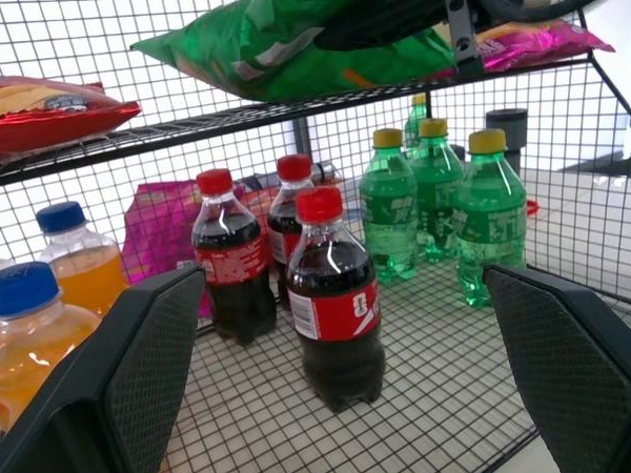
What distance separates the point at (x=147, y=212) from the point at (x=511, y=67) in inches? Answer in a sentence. The distance separating the point at (x=147, y=212) and the point at (x=511, y=67) is roughly 15.3 inches.
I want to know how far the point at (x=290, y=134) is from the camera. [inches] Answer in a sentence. Along the camera's viewing axis, the point at (x=290, y=134) is 37.5 inches out.
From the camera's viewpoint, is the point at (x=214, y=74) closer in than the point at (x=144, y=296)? No
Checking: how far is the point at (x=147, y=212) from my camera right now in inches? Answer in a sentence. The point at (x=147, y=212) lies at roughly 18.6 inches from the camera.
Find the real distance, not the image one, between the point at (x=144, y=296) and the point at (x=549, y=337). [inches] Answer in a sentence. Measured in 3D, the distance from the point at (x=144, y=296) to the point at (x=549, y=337) is 3.0 inches.
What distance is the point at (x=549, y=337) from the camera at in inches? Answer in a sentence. Along the camera's viewing axis, the point at (x=549, y=337) is 3.1 inches out.
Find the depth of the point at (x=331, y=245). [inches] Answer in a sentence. The camera's distance to the point at (x=331, y=245) comes out to 10.2 inches.
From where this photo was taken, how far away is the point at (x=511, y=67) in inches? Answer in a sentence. From the viewpoint of this photo, the point at (x=511, y=67) is 10.9 inches away.
